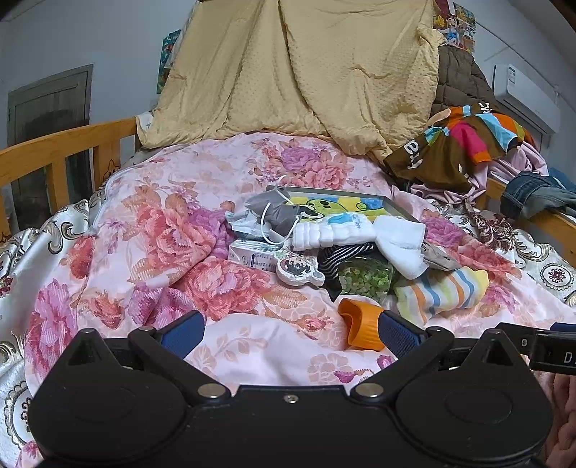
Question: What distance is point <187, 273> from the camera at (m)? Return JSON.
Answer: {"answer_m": 0.33}

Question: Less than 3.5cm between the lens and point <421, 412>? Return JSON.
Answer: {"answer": false}

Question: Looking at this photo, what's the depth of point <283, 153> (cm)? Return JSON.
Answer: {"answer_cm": 87}

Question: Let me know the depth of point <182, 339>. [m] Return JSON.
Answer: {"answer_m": 0.11}

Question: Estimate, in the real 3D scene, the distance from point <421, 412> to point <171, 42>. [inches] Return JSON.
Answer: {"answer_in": 64}

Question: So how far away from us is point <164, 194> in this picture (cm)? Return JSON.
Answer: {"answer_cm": 41}

